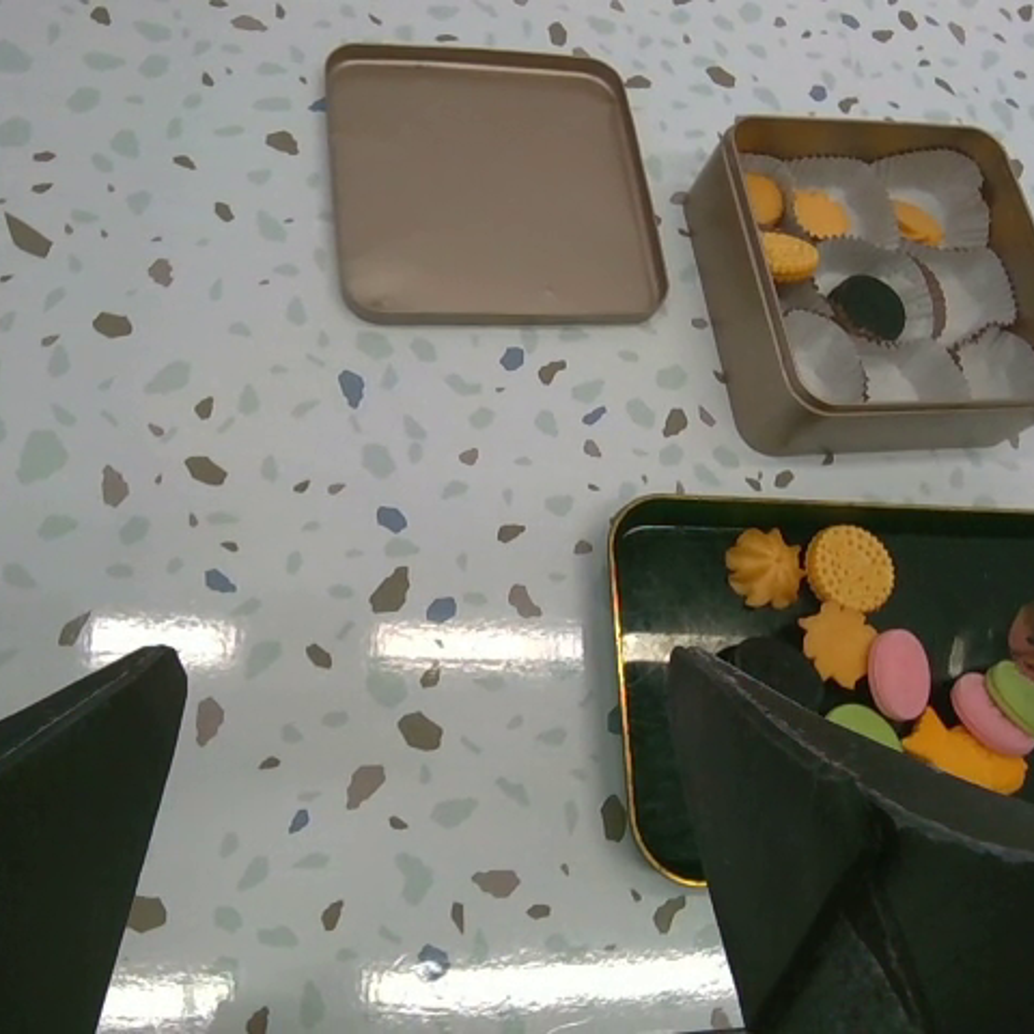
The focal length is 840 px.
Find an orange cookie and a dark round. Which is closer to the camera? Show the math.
Orange cookie: pixel (839, 636), depth ≈ 41.6 cm
Dark round: pixel (864, 300), depth ≈ 49.4 cm
Comparison: 41.6 < 49.4
Answer: orange cookie
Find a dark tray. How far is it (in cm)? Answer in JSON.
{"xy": [968, 565], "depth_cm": 46.2}
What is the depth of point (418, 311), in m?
0.44
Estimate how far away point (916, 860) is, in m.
0.07
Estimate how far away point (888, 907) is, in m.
0.07
